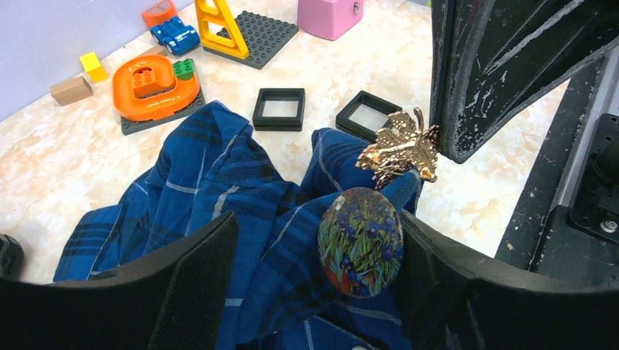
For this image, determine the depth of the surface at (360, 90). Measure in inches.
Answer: 19.6 in
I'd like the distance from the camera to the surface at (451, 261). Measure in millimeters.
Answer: 91 mm
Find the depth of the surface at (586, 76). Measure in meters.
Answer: 0.493 m
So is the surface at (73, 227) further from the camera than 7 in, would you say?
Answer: yes
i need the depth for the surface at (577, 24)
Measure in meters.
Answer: 0.111 m
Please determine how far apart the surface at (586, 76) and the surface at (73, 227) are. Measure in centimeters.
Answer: 77.0 cm
